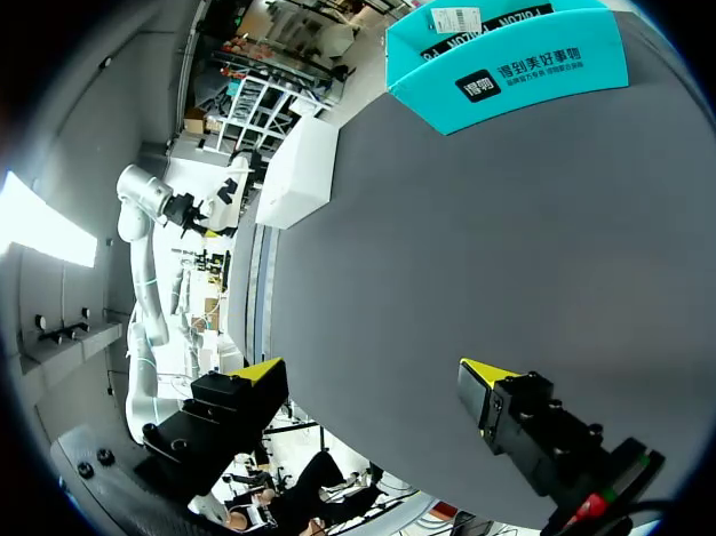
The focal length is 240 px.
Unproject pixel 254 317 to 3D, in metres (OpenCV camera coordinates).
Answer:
(-0.629, 0.291, 1.336)

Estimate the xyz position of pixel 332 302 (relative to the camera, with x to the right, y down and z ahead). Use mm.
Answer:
(-68, 90, 624)

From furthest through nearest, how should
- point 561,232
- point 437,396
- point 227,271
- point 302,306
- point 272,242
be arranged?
point 227,271 → point 272,242 → point 302,306 → point 437,396 → point 561,232

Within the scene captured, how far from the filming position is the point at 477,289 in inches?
12.42

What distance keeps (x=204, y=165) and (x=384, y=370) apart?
539.7cm

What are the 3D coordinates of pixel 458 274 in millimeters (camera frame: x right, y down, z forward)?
(153, 10, 346)

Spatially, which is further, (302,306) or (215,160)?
(215,160)

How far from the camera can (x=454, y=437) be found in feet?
0.95

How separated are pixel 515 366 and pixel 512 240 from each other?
17.2cm

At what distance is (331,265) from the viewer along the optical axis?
2.140 feet

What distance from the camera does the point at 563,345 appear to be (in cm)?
20.0

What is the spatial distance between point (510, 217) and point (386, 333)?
307mm

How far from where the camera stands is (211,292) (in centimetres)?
390.5

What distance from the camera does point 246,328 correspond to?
148.9 centimetres

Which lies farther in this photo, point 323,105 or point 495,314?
point 323,105

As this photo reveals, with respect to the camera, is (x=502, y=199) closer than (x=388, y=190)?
Yes

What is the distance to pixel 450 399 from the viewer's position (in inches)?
12.45

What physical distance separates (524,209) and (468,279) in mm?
134

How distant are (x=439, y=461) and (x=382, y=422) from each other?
0.501ft

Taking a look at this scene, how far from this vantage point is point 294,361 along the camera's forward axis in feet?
2.58

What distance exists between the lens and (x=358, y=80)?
2481 millimetres

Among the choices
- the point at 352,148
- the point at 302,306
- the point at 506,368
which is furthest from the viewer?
the point at 302,306

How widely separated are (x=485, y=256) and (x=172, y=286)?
186.2cm
